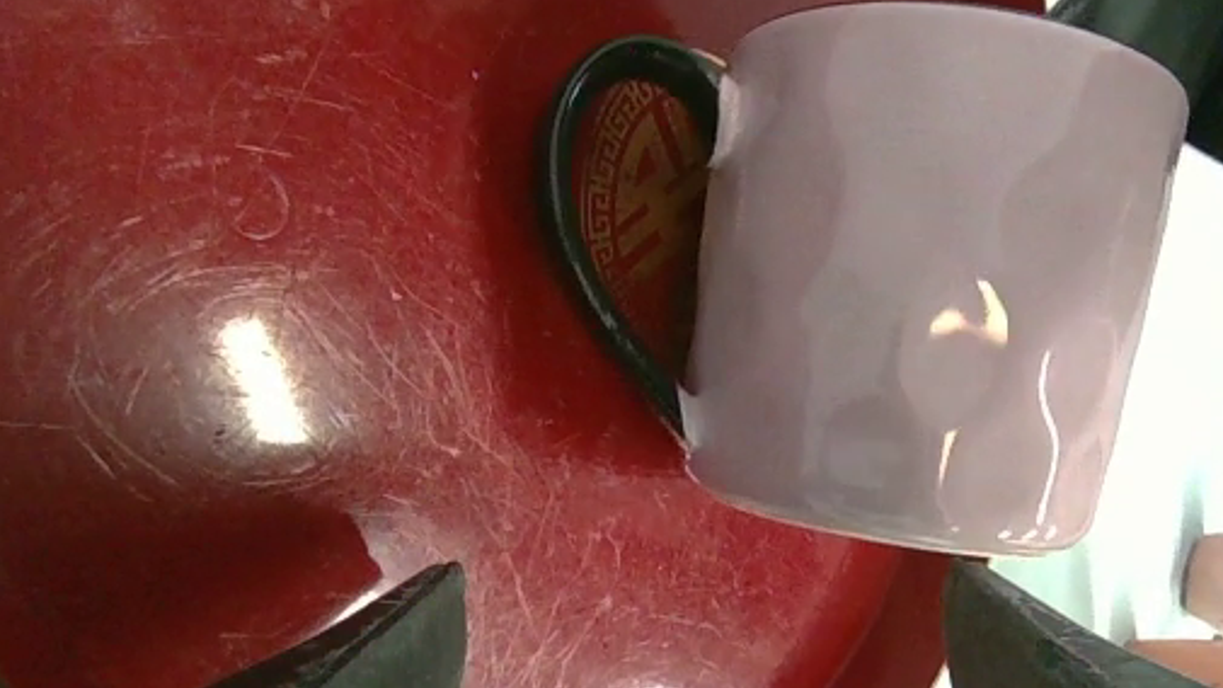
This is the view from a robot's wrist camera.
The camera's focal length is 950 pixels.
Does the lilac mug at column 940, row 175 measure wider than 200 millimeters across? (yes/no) No.
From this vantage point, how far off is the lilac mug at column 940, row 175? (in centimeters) 14.2 centimeters.
